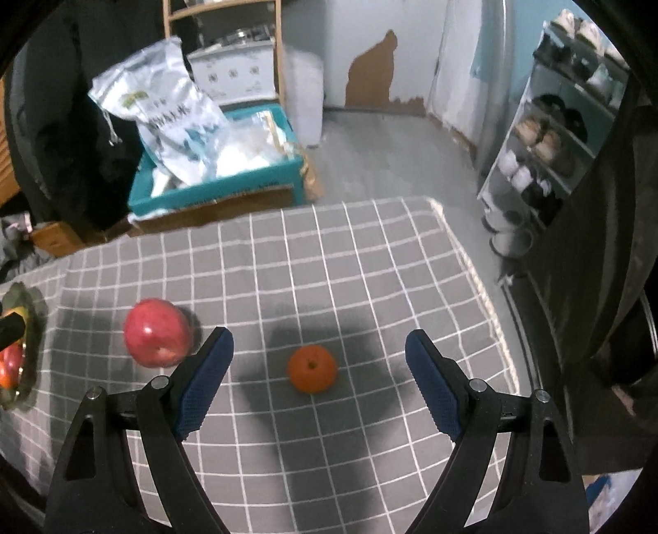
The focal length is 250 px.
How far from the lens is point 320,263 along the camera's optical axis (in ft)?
0.98

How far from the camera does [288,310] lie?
27.3cm

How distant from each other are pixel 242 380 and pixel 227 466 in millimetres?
95

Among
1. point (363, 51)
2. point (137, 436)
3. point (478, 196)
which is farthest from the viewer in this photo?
point (363, 51)

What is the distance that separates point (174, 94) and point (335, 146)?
86.3 cm

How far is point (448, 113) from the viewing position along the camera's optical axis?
4.152 ft

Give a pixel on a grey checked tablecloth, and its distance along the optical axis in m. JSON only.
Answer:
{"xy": [329, 255], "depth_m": 0.304}

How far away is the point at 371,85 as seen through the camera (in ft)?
4.10

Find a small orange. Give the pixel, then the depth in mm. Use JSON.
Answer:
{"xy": [313, 368], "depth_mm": 205}

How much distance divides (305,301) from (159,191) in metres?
0.41

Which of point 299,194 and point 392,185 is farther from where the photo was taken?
point 392,185

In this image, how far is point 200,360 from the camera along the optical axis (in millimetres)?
80

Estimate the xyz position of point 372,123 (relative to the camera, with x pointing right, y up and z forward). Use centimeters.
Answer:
(32.3, 85.0, 131.3)

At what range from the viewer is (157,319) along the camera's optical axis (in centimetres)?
19.5

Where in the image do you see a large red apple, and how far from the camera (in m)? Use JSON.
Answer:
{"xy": [157, 333], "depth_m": 0.191}

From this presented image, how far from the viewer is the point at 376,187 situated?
964 mm

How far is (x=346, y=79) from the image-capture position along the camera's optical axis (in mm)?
1208

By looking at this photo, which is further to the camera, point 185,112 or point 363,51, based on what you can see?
point 363,51

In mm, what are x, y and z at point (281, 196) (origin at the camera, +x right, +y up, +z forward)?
(-74, 139, 488)

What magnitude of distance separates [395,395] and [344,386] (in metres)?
0.05
